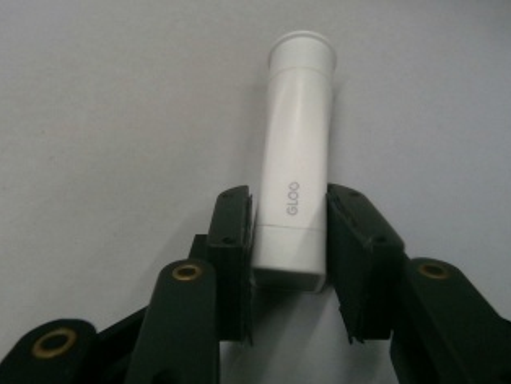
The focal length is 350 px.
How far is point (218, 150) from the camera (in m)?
0.132
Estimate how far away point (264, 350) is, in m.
0.096
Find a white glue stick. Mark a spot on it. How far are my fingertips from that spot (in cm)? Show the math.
Where the fingertips would meet: at (282, 215), depth: about 11.2 cm
White glue stick: at (300, 122), depth: about 9.5 cm
Forward = object depth - fingertip depth = 9.5 - 11.2 = -1.7 cm
Right of the fingertips: about 0.3 cm
Down from the fingertips: about -2.6 cm
Total distance = sqrt(forward^2 + right^2 + down^2) = sqrt((-1.7)^2 + 0.3^2 + (-2.6)^2) = 3.1 cm
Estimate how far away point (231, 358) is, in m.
0.095
